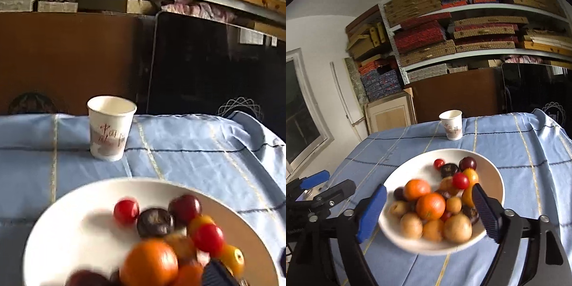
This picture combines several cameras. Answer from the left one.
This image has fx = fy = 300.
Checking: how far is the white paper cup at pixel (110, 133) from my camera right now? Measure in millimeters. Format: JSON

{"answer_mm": 445}

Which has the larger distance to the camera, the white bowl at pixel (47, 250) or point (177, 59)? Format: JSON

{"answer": "point (177, 59)"}

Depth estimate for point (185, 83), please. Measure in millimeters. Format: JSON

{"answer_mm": 1290}

